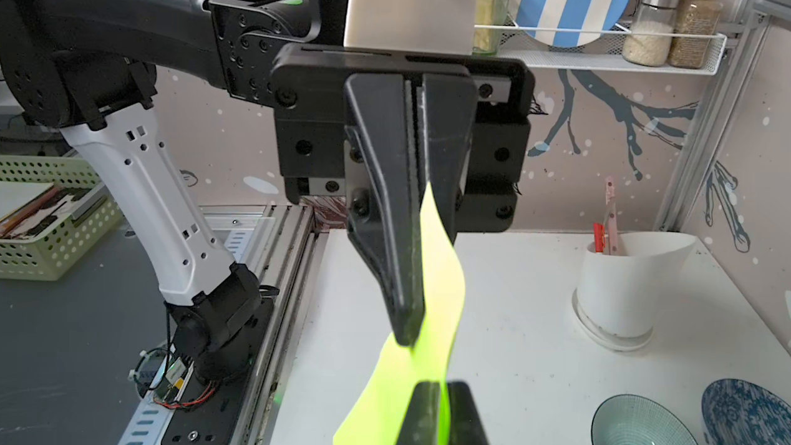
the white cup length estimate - 16.4cm
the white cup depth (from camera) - 54.5cm
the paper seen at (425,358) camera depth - 9.6cm
